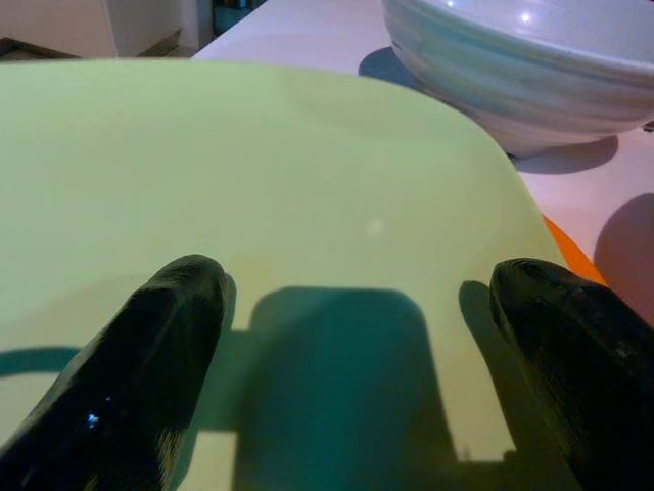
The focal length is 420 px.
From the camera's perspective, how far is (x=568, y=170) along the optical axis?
7.95 inches

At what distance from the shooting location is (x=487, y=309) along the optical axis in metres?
0.110

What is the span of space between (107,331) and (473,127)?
0.482ft

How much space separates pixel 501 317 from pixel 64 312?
10.4 centimetres

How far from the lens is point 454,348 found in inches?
4.08

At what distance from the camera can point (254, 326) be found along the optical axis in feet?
0.348

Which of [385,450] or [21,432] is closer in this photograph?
[21,432]

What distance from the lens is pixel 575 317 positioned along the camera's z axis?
2.78 inches

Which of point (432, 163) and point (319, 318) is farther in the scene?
point (432, 163)

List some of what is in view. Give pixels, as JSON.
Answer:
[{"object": "plate", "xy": [306, 184]}]

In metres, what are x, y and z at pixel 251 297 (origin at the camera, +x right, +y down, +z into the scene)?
(-0.019, 0.016, 0.112)

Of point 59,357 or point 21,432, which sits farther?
point 59,357

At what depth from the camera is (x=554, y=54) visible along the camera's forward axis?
0.132 meters

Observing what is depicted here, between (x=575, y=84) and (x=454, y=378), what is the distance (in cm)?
10.9

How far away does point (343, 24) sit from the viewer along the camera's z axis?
322 millimetres

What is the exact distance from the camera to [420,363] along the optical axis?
0.100 meters

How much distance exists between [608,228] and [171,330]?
181 mm

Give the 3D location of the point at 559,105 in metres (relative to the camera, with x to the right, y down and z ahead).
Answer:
(0.087, -0.048, 0.148)
